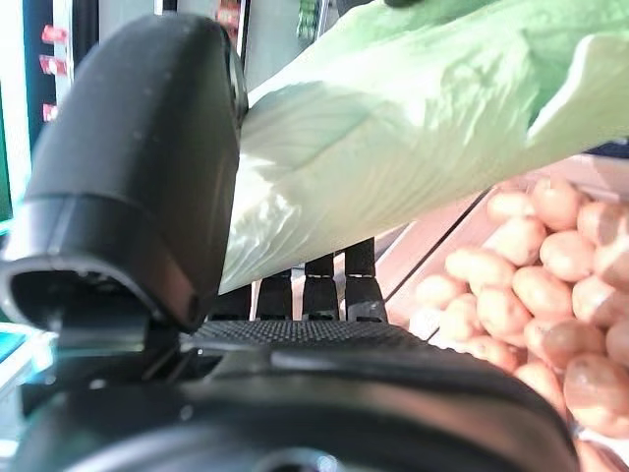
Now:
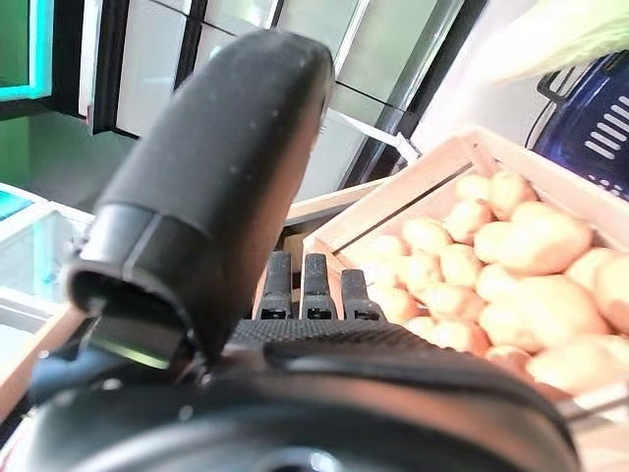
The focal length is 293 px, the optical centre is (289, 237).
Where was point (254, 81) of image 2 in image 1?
moved
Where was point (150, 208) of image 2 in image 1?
moved
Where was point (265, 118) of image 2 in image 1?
moved
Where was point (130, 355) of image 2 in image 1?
moved
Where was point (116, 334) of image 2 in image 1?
on the gripper
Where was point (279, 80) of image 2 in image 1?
moved
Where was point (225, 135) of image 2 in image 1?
moved
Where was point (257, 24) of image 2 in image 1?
hidden
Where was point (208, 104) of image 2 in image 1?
moved
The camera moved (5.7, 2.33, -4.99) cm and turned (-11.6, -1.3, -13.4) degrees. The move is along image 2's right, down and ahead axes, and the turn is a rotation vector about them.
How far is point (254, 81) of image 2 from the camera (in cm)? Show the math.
In image 1: it moved, so can't triangulate
Depth ≈ 6.7 cm
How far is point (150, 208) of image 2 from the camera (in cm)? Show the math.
In image 1: it moved, so can't triangulate
Depth ≈ 5.3 cm
